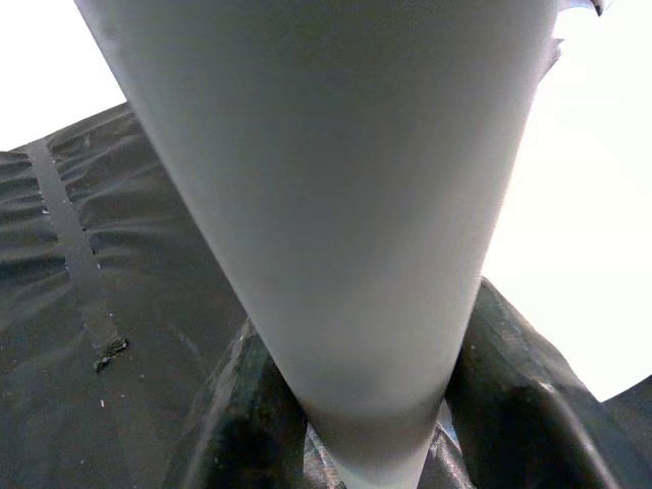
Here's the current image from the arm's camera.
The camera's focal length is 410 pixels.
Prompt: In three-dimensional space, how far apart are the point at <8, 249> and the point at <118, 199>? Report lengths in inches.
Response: It comes to 3.3 inches.

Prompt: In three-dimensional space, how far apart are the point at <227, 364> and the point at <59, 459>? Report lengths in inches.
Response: It comes to 7.8 inches.

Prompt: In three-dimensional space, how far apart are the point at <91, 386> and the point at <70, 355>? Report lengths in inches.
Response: It comes to 1.1 inches.

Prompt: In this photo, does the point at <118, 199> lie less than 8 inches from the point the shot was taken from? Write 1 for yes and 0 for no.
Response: 0

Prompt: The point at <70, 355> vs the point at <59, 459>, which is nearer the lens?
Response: I'd say the point at <59, 459>.

